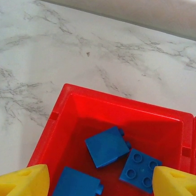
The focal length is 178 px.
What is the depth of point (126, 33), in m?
0.30
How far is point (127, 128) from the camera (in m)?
0.19
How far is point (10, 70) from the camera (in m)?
0.28
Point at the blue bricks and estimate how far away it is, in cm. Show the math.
Location: (137, 167)
Opposite edges: (135, 185), (148, 155)
Span in pixels = √((148 - 135)² + (185 - 155)²) = 33 px
True span ≈ 3.1 cm
Depth = focal length × true span / span in pixels = 178 × 3.1 / 33 = 16.7 cm
